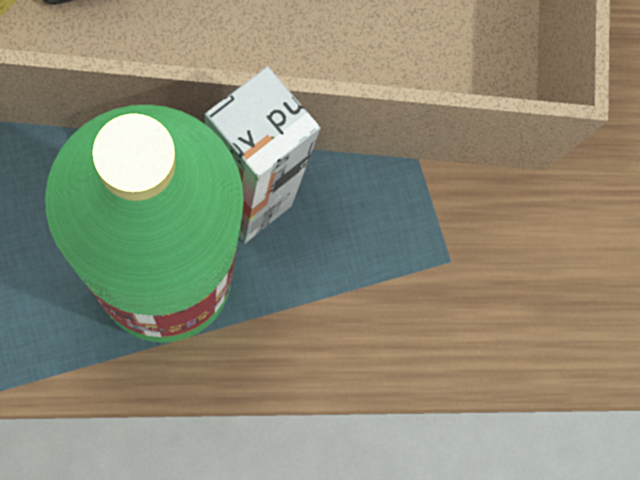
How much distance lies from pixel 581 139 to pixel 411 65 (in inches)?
5.53

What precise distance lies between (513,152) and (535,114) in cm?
8.2

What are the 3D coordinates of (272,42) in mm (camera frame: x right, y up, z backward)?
(-33, 138, -742)

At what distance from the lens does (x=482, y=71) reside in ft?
2.474

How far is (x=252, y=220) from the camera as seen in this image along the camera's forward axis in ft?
2.128

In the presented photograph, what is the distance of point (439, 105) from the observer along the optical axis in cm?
62.4

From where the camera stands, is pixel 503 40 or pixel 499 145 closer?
pixel 499 145

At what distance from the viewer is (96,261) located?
1.502 feet

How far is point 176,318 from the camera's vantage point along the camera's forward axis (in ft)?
1.888

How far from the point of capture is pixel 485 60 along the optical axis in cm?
75.6

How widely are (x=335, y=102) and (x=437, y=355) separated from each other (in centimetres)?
19.4

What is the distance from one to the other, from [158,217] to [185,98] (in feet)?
0.731

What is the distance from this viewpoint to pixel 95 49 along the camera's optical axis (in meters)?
0.727

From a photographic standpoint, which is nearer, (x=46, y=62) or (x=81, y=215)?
(x=81, y=215)

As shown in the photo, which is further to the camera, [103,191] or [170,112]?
[170,112]

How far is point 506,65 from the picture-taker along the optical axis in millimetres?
757

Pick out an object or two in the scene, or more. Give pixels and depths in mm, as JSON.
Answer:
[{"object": "bottle", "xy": [148, 218], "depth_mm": 430}]

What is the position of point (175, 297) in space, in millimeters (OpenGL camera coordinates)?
(-67, -27, -495)
